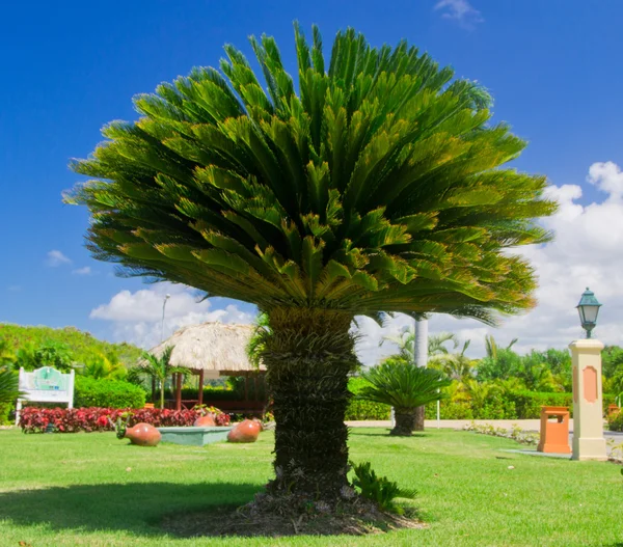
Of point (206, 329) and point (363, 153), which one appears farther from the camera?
point (206, 329)

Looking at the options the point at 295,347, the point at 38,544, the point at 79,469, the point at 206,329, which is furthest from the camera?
the point at 206,329

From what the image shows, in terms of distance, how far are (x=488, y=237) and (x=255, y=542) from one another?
13.5 ft

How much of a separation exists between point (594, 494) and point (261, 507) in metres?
5.12

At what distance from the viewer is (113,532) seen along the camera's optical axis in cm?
671

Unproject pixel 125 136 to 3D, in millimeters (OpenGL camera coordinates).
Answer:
(-2063, 1517, -7488)

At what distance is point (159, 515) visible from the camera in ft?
25.5

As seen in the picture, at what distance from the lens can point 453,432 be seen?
74.1 feet

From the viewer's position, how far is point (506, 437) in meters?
21.2

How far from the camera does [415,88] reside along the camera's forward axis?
771 cm

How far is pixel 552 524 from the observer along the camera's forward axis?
289 inches

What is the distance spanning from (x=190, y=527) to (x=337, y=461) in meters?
1.74

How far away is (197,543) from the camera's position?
20.6ft

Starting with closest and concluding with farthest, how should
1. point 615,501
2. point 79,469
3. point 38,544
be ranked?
1. point 38,544
2. point 615,501
3. point 79,469

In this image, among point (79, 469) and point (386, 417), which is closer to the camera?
point (79, 469)

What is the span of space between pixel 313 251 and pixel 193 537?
10.1 ft

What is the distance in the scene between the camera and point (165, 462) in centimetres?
1324

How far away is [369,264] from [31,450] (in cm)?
1131

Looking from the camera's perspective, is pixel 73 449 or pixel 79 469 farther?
pixel 73 449

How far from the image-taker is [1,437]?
19062mm

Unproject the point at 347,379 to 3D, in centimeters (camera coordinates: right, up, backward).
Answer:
(41, -122, -777)

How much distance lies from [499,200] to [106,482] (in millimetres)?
7273

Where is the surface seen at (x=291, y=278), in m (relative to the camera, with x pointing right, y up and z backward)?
(-0.20, -0.05, -6.81)
